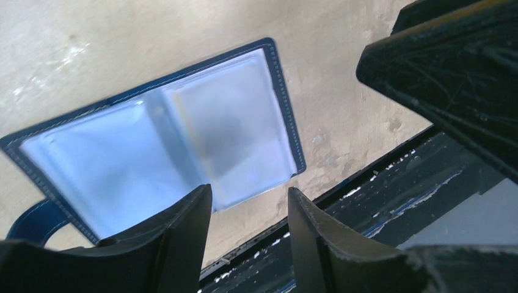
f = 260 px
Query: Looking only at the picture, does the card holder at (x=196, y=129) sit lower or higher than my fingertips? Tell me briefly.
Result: The card holder at (x=196, y=129) is higher in the picture.
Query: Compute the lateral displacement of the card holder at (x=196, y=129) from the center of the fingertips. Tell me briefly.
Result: Approximately 3.4 centimeters left.
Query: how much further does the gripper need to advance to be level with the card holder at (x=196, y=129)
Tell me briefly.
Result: Estimated 3.9 centimeters.
